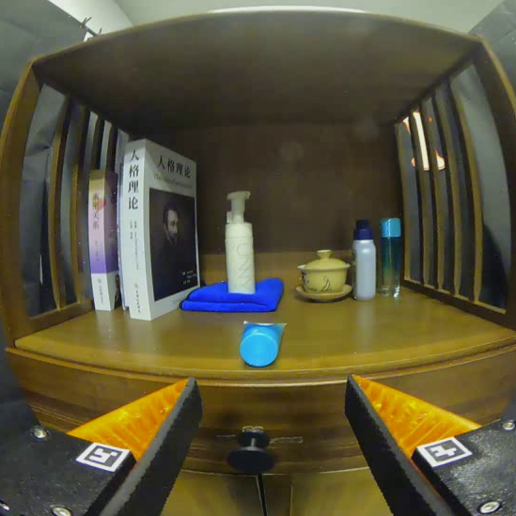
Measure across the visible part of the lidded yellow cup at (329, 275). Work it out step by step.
Physical span ≈ 7.3 cm
Opposite edges: (300, 275), (348, 275)
Span in the image = 348 − 300 = 48 px
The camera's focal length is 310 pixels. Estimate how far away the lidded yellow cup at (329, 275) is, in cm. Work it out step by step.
Distance = focal length × physical span / span in the image = 310 × 7.3 / 48 = 47.1 cm
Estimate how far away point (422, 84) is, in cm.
34.4
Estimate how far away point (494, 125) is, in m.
0.248
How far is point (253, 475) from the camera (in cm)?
22.8
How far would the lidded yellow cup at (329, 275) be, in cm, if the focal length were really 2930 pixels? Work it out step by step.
Distance = focal length × physical span / span in the image = 2930 × 7.3 / 48 = 445.6 cm
